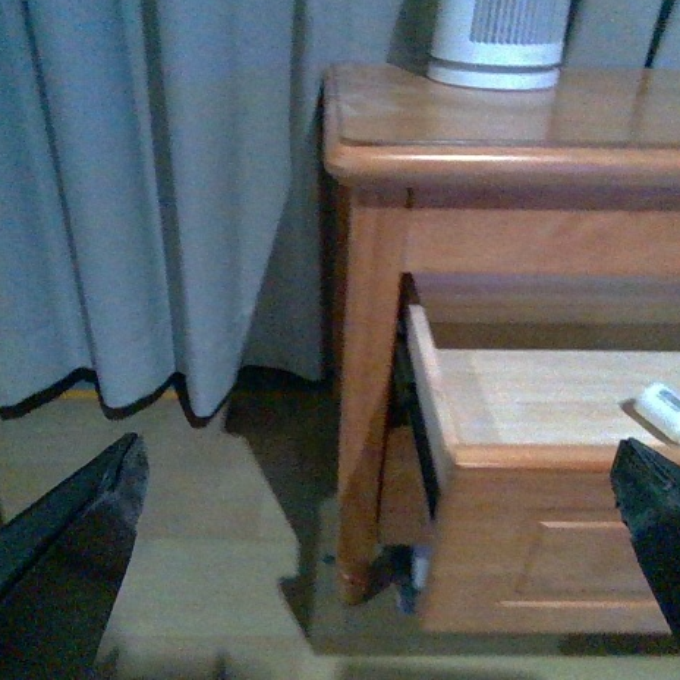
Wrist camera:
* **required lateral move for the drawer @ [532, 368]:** right
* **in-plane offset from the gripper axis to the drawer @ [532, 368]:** right by 15.3 cm and down by 17.8 cm
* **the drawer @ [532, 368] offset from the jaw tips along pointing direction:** 30.2 cm
